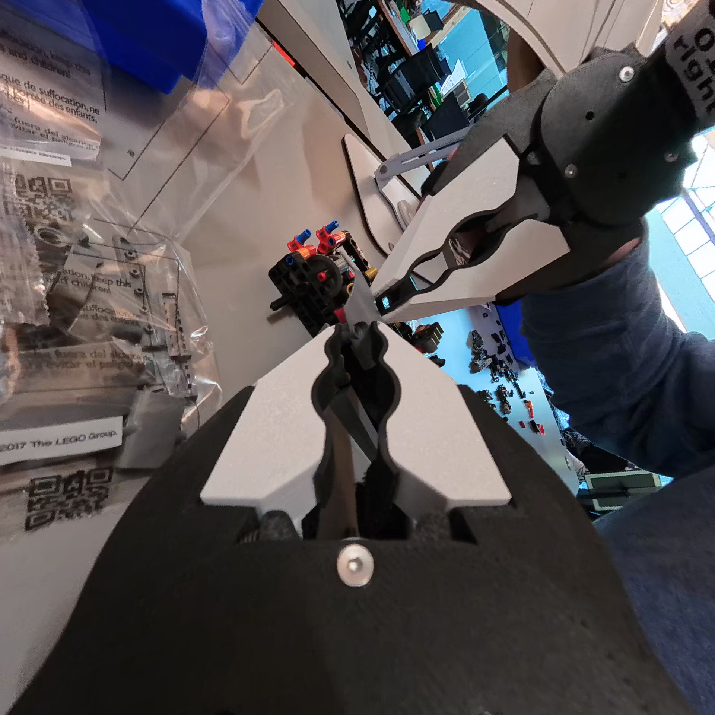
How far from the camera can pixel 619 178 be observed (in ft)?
0.453

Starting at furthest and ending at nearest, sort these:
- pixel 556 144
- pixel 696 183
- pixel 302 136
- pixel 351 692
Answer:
pixel 696 183, pixel 302 136, pixel 556 144, pixel 351 692

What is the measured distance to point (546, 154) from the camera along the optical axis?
5.49 inches

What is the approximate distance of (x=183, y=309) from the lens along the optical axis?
0.130 m

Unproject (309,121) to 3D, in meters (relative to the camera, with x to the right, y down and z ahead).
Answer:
(-0.047, -0.232, 0.294)

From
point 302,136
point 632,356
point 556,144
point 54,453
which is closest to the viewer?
point 54,453

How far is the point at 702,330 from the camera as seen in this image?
443.5cm

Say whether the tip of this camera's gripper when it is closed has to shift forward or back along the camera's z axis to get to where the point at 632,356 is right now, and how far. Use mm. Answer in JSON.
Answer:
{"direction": "forward", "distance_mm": 81}

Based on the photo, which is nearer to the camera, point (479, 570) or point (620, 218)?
point (479, 570)

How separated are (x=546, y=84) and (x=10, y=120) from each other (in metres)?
0.210

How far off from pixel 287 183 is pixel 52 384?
0.206 metres

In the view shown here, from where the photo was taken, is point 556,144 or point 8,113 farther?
point 556,144

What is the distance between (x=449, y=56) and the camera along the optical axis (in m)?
4.134

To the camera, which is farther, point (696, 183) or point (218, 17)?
point (696, 183)

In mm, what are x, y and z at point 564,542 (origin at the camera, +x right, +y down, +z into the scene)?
(38, 34, 56)

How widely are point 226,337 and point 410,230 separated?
10.6 centimetres

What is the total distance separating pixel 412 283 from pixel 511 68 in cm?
17.7

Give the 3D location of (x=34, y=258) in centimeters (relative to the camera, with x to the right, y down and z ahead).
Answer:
(-9.4, -2.9, 8.7)

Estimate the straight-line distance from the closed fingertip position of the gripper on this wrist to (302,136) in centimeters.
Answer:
22.4

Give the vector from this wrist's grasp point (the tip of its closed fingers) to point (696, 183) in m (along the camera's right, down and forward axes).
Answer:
(4.931, -2.511, 4.211)

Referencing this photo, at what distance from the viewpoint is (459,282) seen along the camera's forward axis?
0.152 meters

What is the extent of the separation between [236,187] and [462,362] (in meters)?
0.322

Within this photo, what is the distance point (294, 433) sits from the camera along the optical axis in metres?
0.078

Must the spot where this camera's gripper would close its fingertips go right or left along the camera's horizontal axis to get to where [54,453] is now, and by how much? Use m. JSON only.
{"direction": "left", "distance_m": 0.076}

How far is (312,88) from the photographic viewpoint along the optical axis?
1.078 ft

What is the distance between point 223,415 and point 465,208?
142 millimetres

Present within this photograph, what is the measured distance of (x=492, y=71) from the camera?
409.0 centimetres
